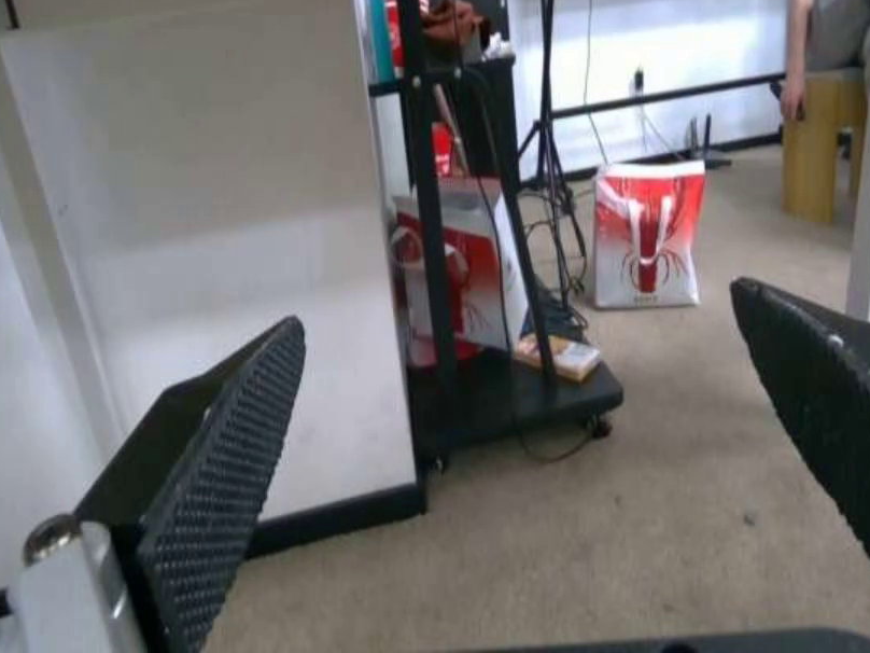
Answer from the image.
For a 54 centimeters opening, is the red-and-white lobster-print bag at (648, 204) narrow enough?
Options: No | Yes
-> Yes
